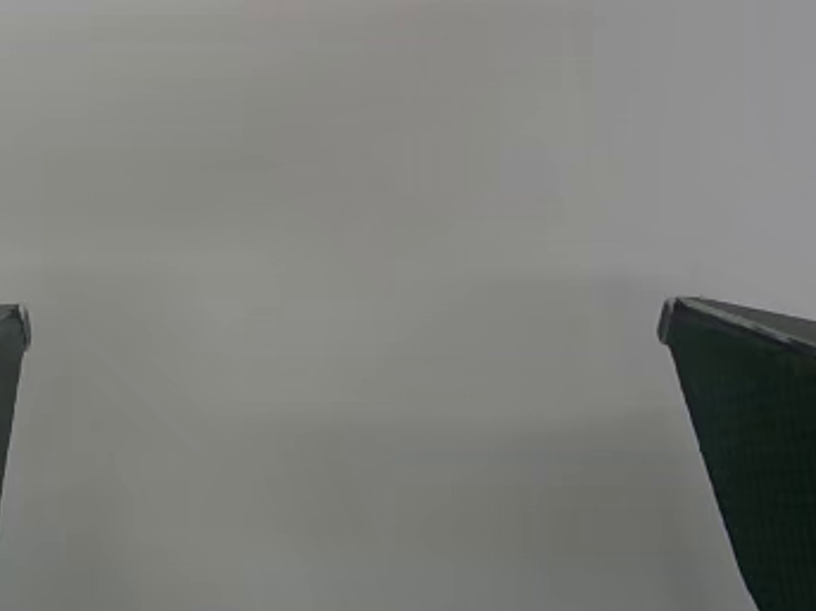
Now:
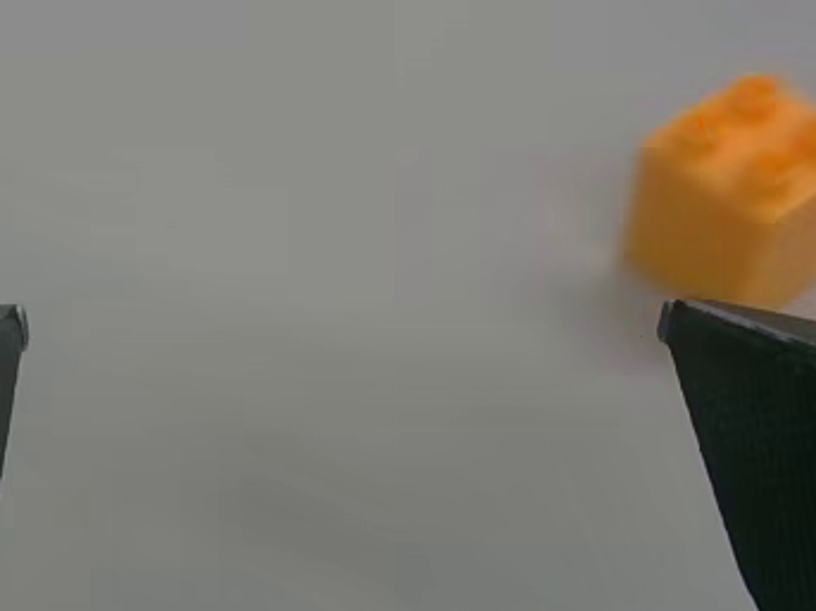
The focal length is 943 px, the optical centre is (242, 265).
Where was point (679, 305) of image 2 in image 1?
on the gripper
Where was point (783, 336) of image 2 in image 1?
on the gripper
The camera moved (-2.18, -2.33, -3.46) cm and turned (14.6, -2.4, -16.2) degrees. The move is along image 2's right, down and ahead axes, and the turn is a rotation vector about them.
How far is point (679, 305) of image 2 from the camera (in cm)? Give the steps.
Match in image 1: it moves with the camera, so can't triangulate
Depth ~ 10.0 cm
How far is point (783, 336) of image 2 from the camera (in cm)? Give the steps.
Match in image 1: it moves with the camera, so can't triangulate
Depth ~ 8.0 cm
